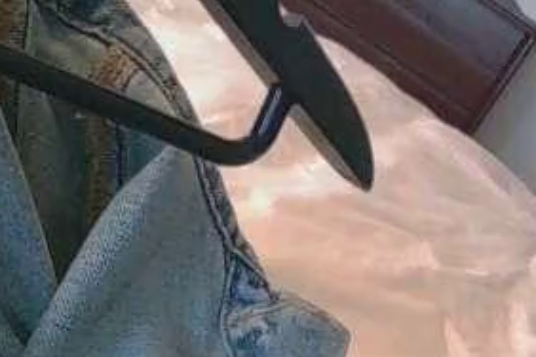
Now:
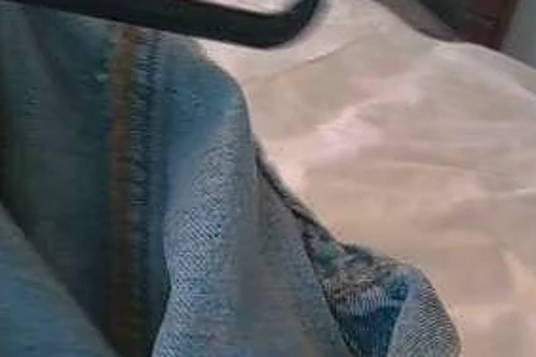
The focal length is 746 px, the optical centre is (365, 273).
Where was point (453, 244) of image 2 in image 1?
[399, 303]
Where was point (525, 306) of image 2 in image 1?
out of view
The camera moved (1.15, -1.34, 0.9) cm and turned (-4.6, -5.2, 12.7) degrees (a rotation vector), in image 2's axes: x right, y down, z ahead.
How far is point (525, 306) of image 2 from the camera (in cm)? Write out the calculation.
In image 1: out of view, so can't triangulate
Depth ≈ 57.0 cm
